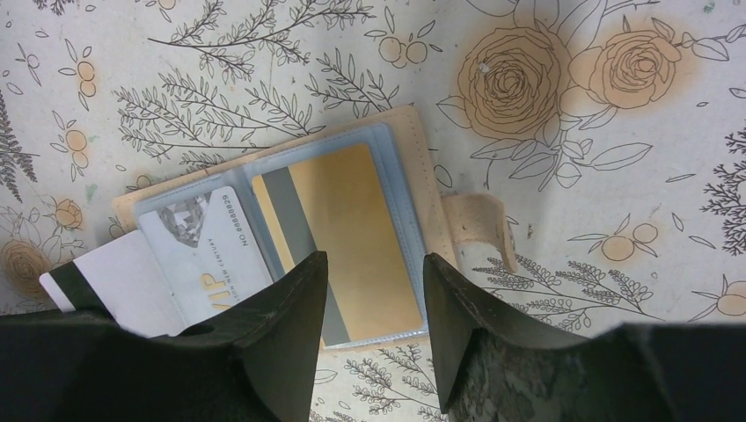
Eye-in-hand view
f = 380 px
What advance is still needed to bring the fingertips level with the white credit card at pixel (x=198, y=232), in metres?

The along-axis distance from the fingertips to the white credit card at pixel (x=198, y=232) works out to 0.025m.

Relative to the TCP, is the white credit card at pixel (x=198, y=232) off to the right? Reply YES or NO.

NO

